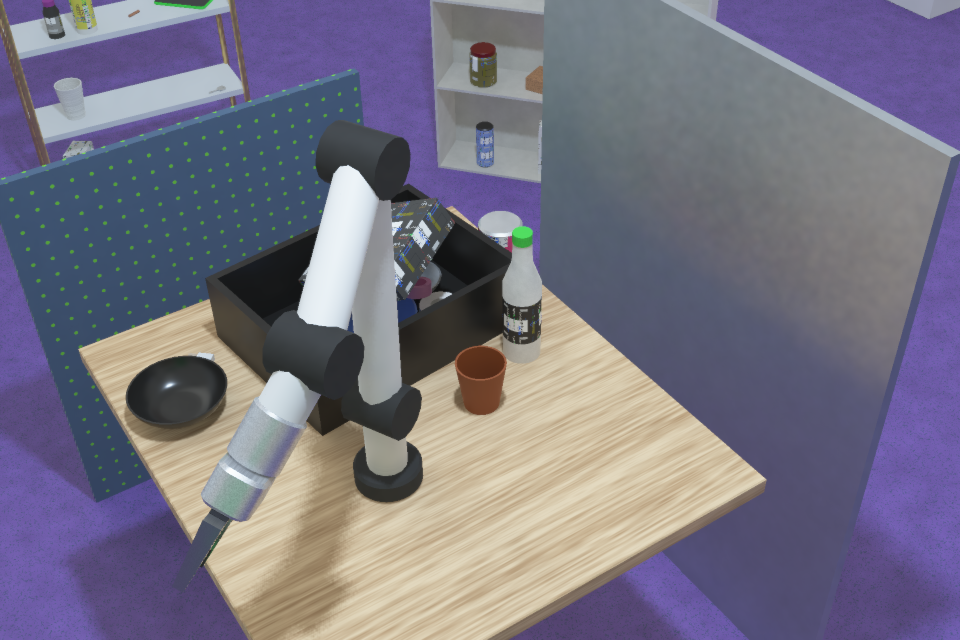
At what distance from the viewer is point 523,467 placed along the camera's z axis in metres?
1.663

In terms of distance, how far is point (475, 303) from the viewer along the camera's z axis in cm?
180.5

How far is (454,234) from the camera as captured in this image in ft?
6.372

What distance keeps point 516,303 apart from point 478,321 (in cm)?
9.9

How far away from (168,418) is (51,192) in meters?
0.601

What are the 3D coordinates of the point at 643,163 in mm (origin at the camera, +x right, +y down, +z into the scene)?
(276, -264, 1975)

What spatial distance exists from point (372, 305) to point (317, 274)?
0.178 metres

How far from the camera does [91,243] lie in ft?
7.231

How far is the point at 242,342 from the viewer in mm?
1814

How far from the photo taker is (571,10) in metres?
1.988

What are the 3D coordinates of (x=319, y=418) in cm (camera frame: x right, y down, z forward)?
(-23.3, 14.3, 169.6)

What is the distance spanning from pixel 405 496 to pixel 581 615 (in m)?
0.829

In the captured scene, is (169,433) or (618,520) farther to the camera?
(169,433)

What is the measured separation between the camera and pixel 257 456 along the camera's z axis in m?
1.229

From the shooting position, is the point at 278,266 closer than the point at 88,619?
Yes

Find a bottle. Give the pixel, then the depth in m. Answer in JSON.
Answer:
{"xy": [522, 301], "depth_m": 1.752}

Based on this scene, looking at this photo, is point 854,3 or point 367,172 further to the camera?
point 854,3

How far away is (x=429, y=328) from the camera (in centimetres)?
176.0
